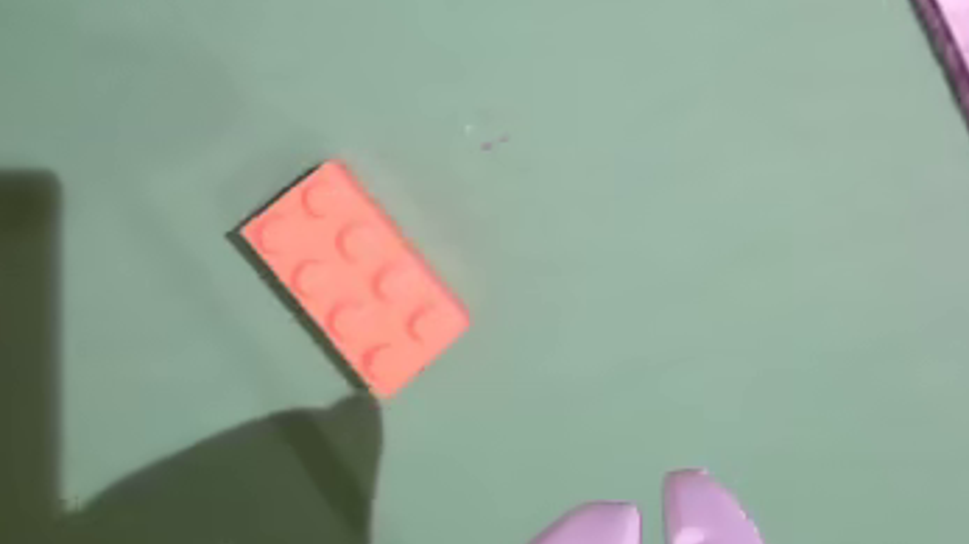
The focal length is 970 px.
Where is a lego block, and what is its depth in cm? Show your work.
Location: (364, 285)
Endpoints: (286, 194), (428, 362)
Span in pixels = √((428 − 286)² + (362 − 194)²) = 220 px
Real span ≈ 3.5 cm
Distance = focal length × real span / span in pixels = 970 × 3.5 / 220 = 15.4 cm
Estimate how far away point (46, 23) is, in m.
0.16
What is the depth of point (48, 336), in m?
0.15
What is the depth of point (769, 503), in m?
0.17
